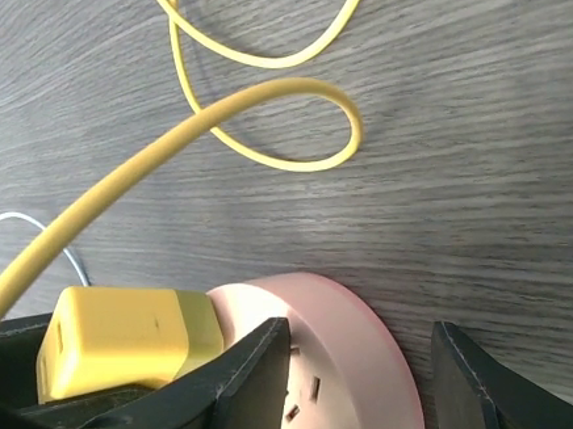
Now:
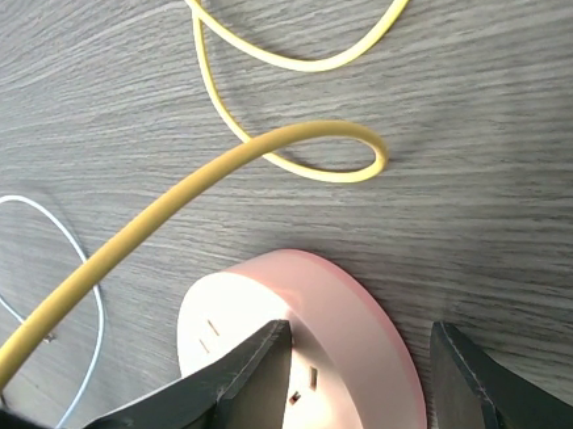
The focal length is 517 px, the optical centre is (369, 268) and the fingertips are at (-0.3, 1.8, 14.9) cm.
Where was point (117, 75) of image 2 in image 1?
[107, 88]
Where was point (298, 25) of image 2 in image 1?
[269, 29]
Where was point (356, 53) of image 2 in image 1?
[321, 50]
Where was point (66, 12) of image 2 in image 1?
[60, 32]
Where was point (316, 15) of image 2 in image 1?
[284, 18]
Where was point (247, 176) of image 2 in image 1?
[228, 176]
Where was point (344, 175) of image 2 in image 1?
[317, 163]
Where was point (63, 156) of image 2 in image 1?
[59, 171]
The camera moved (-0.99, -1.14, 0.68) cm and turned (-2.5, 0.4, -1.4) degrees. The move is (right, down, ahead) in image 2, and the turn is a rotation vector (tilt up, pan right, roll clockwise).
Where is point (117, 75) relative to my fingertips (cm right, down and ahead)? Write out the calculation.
Match in image 1: (107, 88)
Lens distortion: small
Corrected for the turn = (107, 88) rotated by (2.5, -0.4, 1.4) degrees = (103, 55)
Parallax in y = 55 - 75 = -20 px
Pixels from centre = 55 - 268 = -213 px
Depth = (focal length · move down - pixels from centre · move ahead) / parallax = (517 · (-1.14) - (-213) · 0.68) / (-20) = (-589.38 - (-144.84)) / (-20) = -444.54 / (-20) = 22.2 cm
Right of the camera ≈ -11.0 cm
Down from the camera ≈ -8.4 cm
From the fingertips = (right, down, depth) - fingertips = (-11.0, -8.4, 22.2) - (-0.3, 1.8, 14.9) = (-10.7, -10.2, 7.3) cm
If I closed now, would that point be between the fingertips? no
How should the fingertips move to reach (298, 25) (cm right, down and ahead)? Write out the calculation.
Match in image 1: (269, 29)
Lens distortion: small
Corrected for the turn = (269, 29) rotated by (2.5, -0.4, 1.4) degrees = (269, -2)
Parallax in x = 269 - 298 = -29 px
Pixels from centre = 269 - 369 = -100 px
Depth = (focal length · move right - pixels from centre · move ahead) / parallax = (517 · (-0.99) - (-100) · 0.68) / (-29) = (-511.83 - (-68)) / (-29) = -443.83 / (-29) = 15.3 cm
Right of the camera = (x - centre x) · depth / focal length = (298 - 369) · 15.3 / 517 = -2.1 cm
Down from the camera = (y - centre y) · depth / focal length = (25 - 268) · 15.3 / 517 = -7.2 cm
From the fingertips = (right, down, depth) - fingertips = (-2.1, -7.2, 15.3) - (-0.3, 1.8, 14.9) = (-1.8, -9.0, 0.4) cm
If I closed now, would that point be between the fingertips? no
